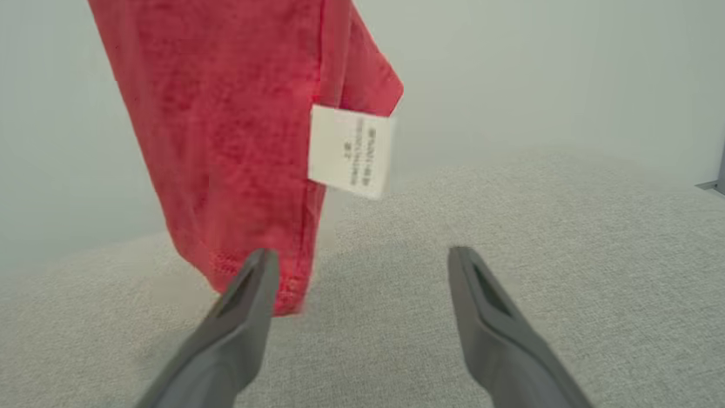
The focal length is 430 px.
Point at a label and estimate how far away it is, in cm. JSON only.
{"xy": [351, 150], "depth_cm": 14.2}
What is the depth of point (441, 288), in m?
0.323
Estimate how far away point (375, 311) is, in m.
0.315
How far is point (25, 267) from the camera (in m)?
0.542
